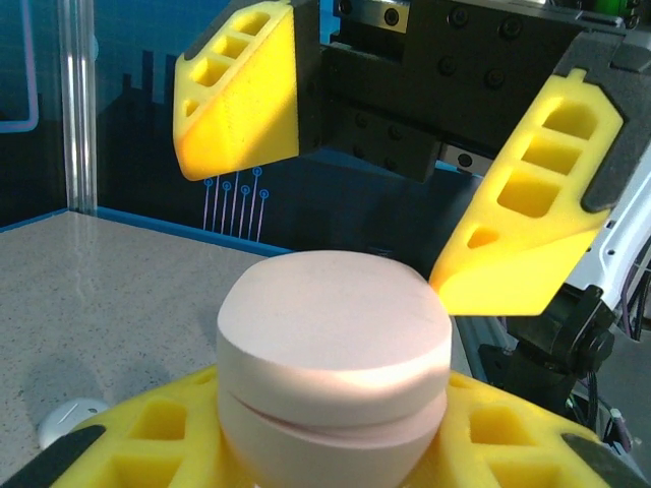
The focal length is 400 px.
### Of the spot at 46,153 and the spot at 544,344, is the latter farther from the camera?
No

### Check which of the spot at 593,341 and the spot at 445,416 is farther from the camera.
The spot at 593,341

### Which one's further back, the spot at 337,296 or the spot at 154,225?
The spot at 154,225

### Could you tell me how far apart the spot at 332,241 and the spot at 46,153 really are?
About 53.3 cm

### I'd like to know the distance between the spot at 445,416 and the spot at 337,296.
About 2.6 cm

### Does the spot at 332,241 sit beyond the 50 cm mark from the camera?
Yes

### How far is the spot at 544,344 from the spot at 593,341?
About 3.9 cm

